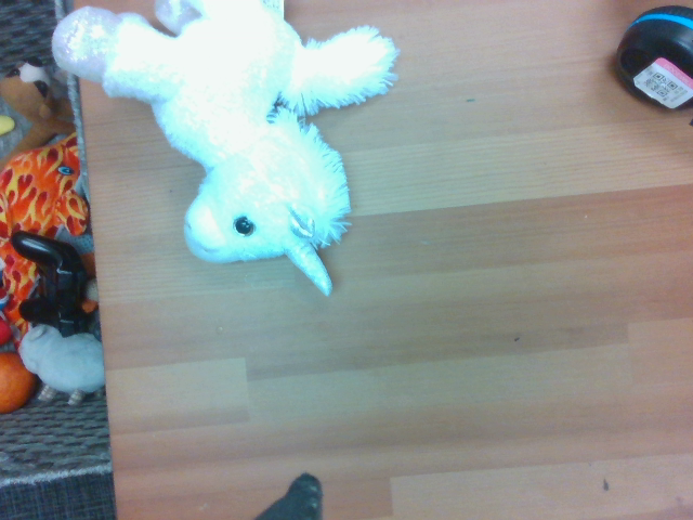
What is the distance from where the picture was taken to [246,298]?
430 mm

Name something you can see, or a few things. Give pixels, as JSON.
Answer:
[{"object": "toy", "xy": [233, 130]}]

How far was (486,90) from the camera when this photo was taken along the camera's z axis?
435 mm

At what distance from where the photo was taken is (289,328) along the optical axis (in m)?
0.429

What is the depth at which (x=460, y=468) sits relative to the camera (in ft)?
1.390

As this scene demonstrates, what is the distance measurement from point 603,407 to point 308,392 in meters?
0.190

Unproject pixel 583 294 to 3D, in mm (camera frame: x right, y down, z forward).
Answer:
(152, 26, 428)

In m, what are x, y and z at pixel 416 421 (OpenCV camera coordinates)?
(0.044, 0.109, 0.425)

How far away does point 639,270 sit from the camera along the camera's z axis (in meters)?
0.428

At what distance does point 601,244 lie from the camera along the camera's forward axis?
1.408 feet

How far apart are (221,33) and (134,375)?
0.222 m

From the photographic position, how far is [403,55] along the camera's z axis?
1.428ft

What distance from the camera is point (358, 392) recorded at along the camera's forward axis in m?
0.427

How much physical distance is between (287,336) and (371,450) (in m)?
0.091

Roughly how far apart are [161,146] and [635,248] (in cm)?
31.6
